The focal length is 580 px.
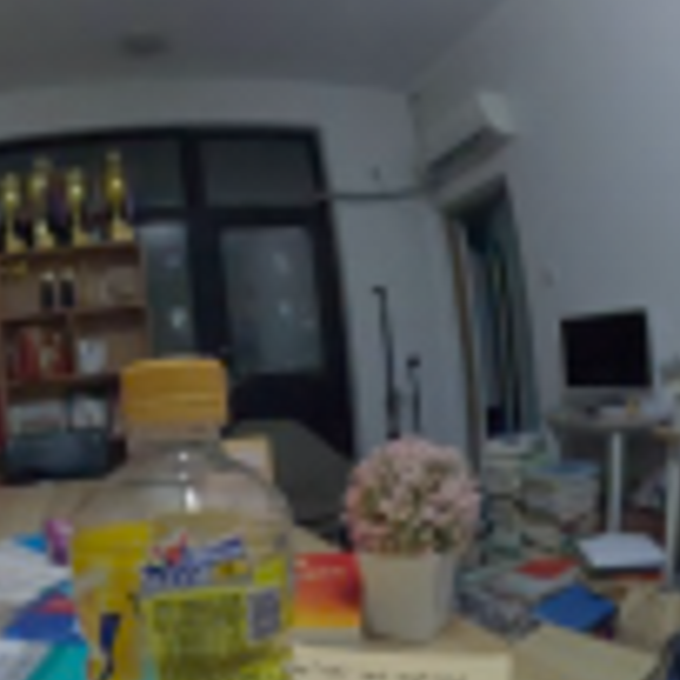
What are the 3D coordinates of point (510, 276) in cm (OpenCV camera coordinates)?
(104.2, -41.3, 343.2)

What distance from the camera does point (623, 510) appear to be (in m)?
2.386

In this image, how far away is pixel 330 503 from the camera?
2102 millimetres

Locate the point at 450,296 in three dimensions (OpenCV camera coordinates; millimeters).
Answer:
(758, -313, 3944)

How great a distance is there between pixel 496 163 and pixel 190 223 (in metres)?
1.820

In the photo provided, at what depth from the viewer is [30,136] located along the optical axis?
9.684ft

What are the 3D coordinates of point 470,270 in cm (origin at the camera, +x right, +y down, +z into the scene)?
(90.0, -49.8, 392.0)

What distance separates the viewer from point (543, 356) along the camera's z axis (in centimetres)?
303.2

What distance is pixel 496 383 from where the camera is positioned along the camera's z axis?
3.784m

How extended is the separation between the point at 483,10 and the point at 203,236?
2.206 m

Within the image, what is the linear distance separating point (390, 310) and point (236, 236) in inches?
41.86

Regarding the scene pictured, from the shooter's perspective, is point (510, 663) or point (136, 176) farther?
point (136, 176)

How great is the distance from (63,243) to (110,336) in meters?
0.569

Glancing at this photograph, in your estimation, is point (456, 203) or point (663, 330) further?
point (456, 203)

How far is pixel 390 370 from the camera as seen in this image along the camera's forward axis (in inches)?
143.97

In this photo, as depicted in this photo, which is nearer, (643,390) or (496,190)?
(643,390)

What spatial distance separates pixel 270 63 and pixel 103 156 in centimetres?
117.2

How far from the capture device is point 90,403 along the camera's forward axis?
2.753m

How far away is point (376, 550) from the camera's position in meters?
0.425

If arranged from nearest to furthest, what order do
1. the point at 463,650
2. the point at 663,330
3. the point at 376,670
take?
1. the point at 376,670
2. the point at 463,650
3. the point at 663,330

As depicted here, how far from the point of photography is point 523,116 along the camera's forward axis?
2.866 meters

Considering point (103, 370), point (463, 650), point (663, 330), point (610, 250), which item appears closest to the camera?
point (463, 650)

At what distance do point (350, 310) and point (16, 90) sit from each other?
96.02 inches
